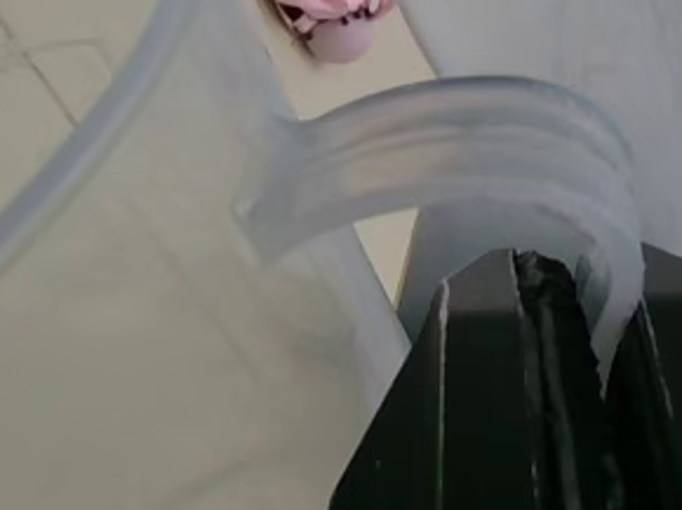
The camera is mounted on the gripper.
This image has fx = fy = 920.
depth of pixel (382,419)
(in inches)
Around 3 in.
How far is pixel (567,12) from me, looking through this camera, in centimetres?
Around 75 cm.
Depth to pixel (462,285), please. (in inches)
Around 3 in.
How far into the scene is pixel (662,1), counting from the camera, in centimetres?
Around 72 cm.
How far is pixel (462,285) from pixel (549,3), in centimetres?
Around 72 cm.
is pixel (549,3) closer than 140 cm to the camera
Yes.
